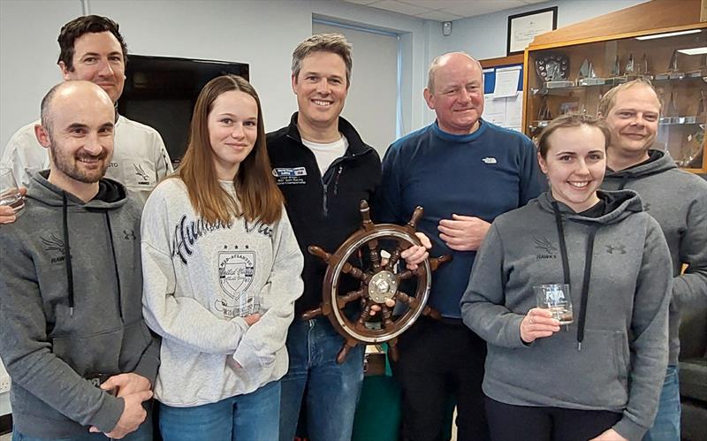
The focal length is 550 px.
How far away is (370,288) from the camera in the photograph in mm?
1660

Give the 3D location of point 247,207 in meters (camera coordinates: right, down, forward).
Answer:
(-0.28, -0.03, 1.44)

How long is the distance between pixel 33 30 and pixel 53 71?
8.5 inches

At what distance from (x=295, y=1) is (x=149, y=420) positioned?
3.38 metres

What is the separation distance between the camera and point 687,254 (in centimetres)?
159

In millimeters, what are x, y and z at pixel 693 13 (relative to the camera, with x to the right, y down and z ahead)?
(1971, -1199, 3215)

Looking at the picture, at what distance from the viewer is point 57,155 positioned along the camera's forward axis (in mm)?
1264

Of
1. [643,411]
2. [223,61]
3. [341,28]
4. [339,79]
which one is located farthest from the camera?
[341,28]

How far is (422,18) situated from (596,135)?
3.80 m

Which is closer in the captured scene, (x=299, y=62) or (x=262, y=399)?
(x=262, y=399)

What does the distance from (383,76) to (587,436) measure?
4101 mm

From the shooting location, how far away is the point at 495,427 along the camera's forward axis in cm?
149

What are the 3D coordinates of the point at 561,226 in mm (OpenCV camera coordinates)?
(544, 16, 1449)

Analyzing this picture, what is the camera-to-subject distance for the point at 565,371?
1.39 metres

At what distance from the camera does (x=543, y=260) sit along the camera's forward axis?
4.68 feet

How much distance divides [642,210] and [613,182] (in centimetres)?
25

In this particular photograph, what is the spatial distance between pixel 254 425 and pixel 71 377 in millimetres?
460

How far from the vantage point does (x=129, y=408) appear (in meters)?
1.26

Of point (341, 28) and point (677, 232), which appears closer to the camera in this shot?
point (677, 232)

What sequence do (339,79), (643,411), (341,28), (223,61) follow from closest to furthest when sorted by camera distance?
1. (643,411)
2. (339,79)
3. (223,61)
4. (341,28)

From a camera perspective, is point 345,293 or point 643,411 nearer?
point 643,411

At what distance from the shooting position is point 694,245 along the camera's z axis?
1563 millimetres

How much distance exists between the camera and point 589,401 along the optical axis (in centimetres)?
138
